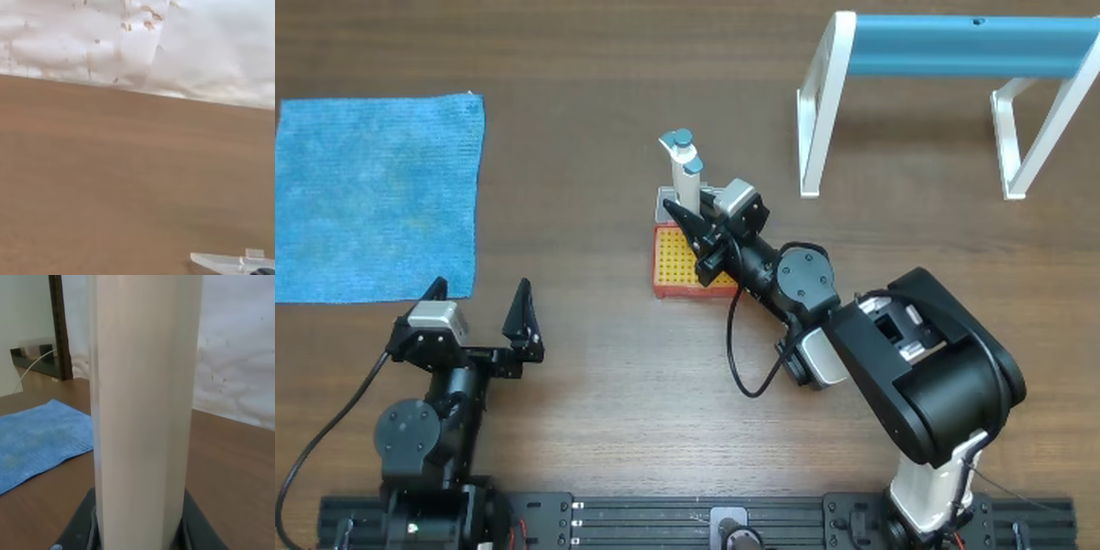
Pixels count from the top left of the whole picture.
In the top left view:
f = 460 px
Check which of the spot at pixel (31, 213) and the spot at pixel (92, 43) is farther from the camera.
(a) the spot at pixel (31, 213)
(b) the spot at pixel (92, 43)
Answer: b
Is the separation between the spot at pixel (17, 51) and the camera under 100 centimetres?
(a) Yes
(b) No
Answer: a
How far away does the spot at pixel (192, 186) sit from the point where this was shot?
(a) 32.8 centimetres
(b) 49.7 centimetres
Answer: b
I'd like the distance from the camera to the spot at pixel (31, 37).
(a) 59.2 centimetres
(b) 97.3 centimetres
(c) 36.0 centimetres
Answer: a
